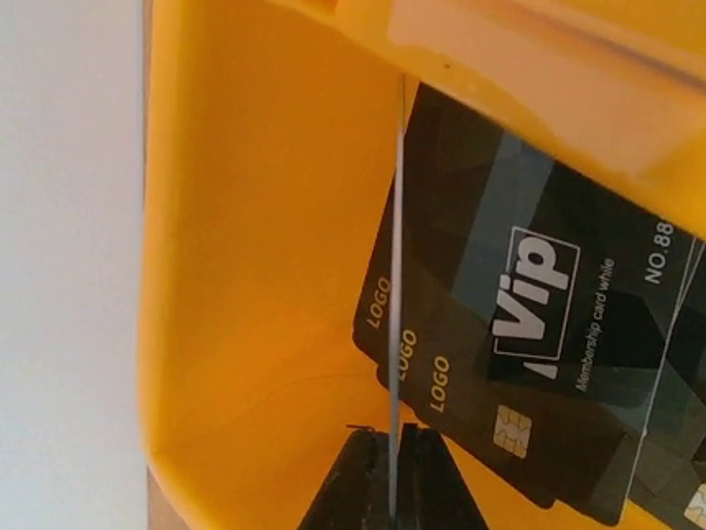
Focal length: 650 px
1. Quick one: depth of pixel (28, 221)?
I'd estimate 254 mm.
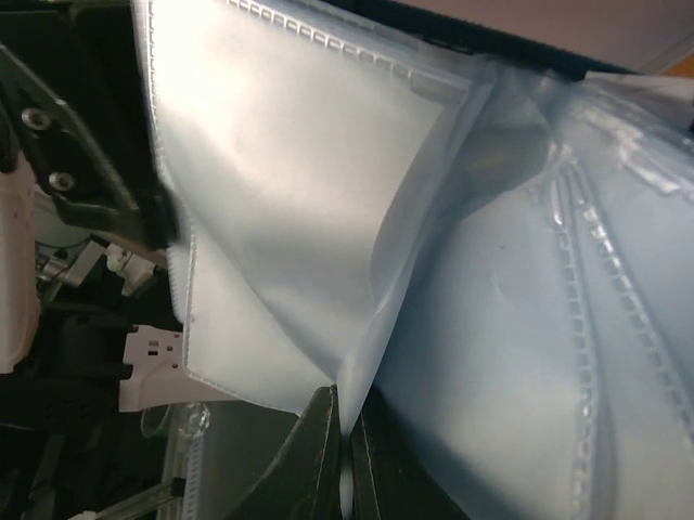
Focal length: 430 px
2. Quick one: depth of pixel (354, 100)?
I'd estimate 75 mm.
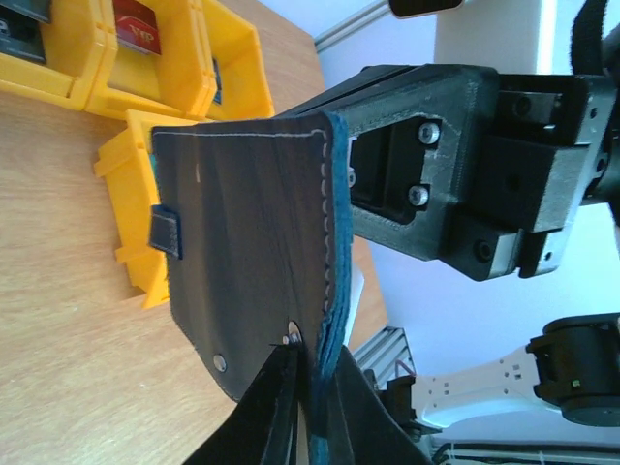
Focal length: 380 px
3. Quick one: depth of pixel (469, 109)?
I'd estimate 119 mm.
